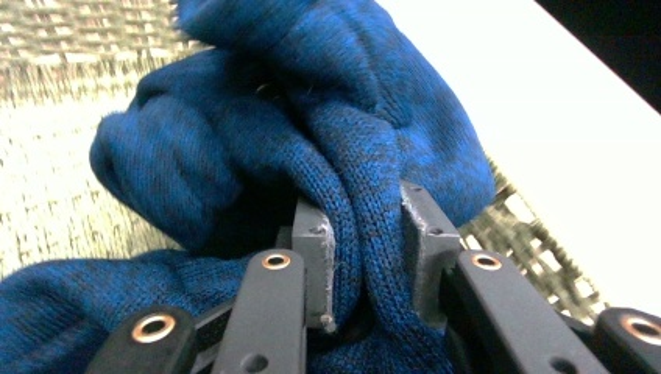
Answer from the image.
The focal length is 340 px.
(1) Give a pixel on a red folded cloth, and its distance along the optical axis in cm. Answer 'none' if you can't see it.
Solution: none
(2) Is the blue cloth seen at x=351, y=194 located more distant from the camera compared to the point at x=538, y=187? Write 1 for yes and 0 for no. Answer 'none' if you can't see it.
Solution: 0
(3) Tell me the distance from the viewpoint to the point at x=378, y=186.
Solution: 8.7 centimeters.
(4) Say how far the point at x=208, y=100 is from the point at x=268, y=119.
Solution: 2.4 centimeters.
